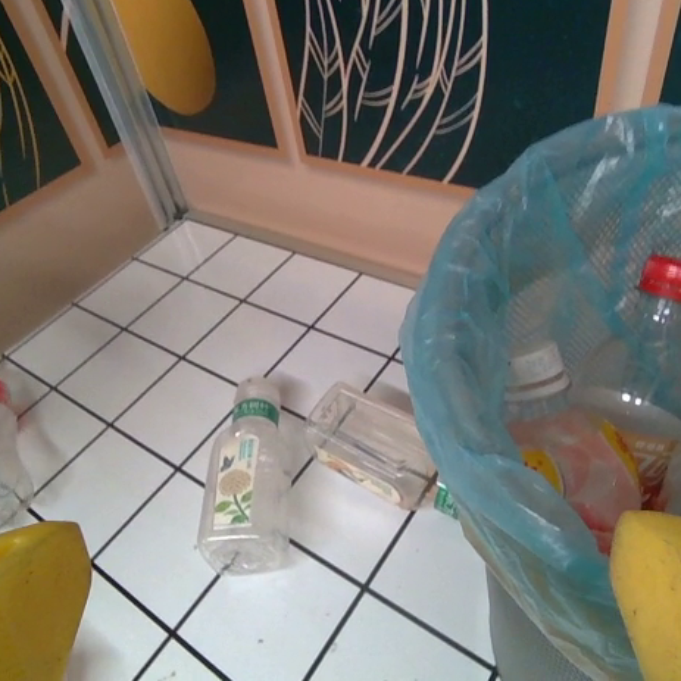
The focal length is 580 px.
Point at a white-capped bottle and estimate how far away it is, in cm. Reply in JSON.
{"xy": [243, 518], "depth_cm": 40.4}
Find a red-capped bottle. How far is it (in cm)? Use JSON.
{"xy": [636, 380], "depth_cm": 31.3}
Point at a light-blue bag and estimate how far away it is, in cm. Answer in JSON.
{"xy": [542, 258], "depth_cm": 25.7}
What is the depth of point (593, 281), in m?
0.290
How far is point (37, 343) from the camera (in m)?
0.676
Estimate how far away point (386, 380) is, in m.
0.551
